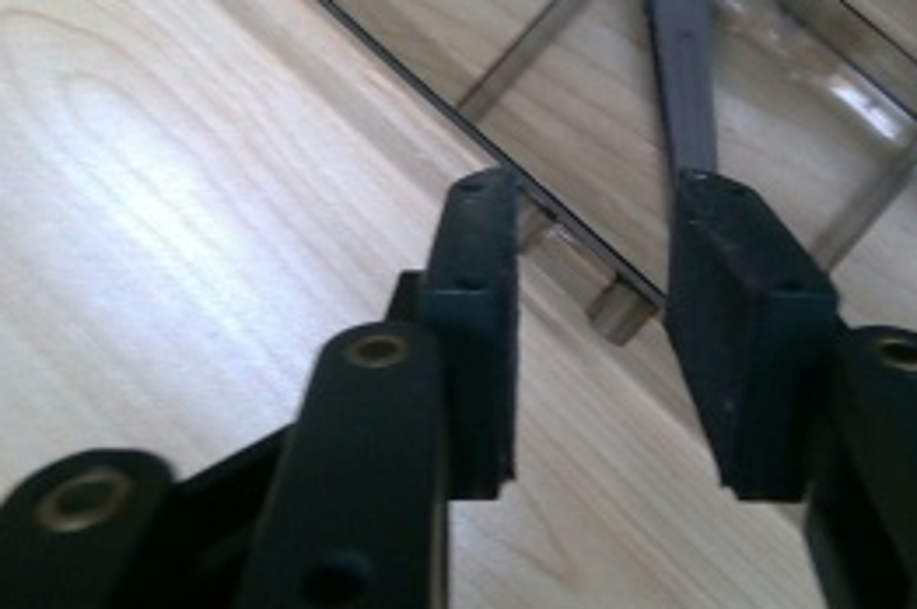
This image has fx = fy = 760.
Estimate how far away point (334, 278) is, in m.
0.161
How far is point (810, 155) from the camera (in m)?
0.159
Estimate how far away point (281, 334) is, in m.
0.160
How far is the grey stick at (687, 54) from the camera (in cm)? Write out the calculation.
Real size: about 1.2 cm
Endpoints: (655, 57), (711, 53)
Size in the image = sqrt((711 - 655)^2 + (57 - 53)^2) = 56 px
Distance from the camera = focal length * real size / size in the image = 760 * 1.2 / 56 = 16.3 cm
